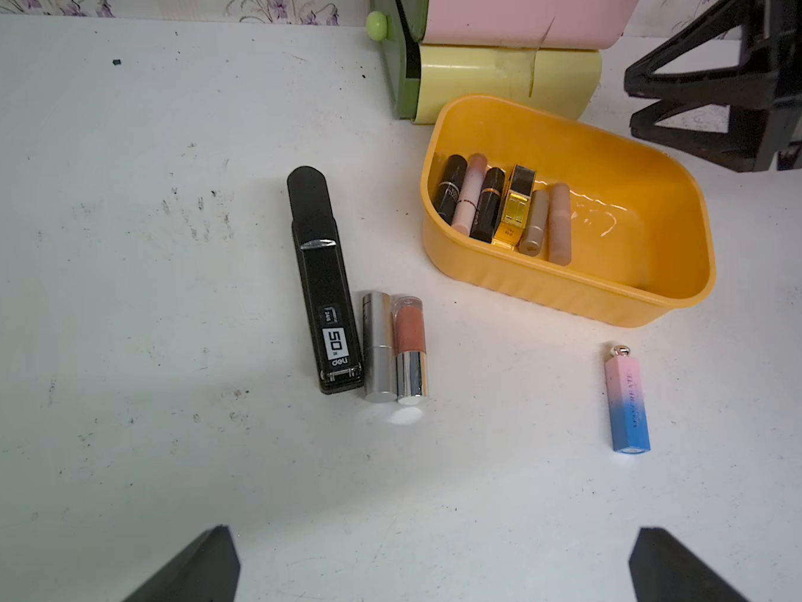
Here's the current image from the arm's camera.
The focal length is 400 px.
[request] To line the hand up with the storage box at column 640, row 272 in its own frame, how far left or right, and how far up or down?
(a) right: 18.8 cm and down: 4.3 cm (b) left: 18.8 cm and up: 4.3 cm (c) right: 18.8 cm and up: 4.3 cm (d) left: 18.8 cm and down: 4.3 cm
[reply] a
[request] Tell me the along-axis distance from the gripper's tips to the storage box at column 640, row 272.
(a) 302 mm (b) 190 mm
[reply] a
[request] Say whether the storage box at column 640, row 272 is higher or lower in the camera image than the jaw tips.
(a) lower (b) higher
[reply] b
